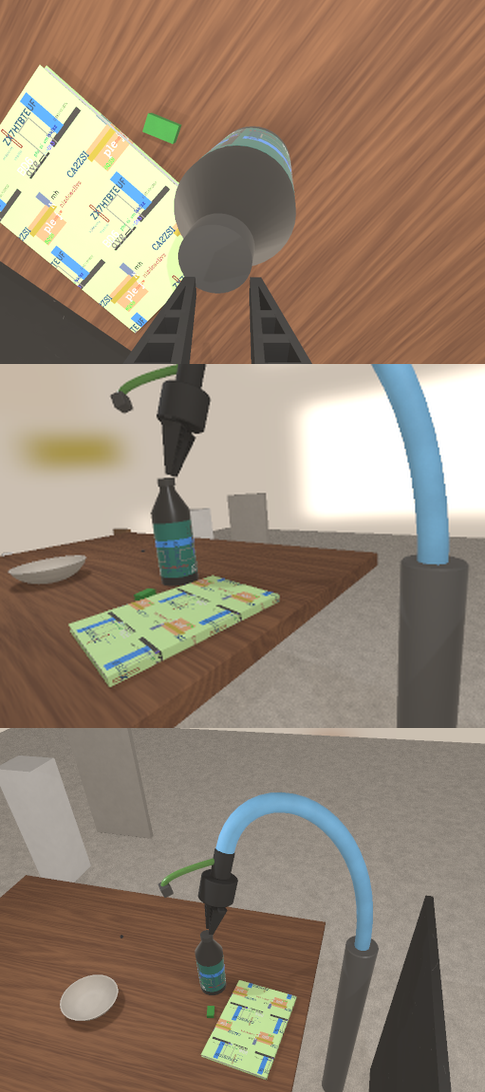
1. Please report the distance between the lens and the block at (162, 128). Roughly is fine.
About 31 cm.
2. How far away from the viewer does the bottle at (242, 195) sit? Roughly is fine.
About 16 cm.
3. What's the depth to the spot at (220, 158)? Roughly is fine.
About 18 cm.
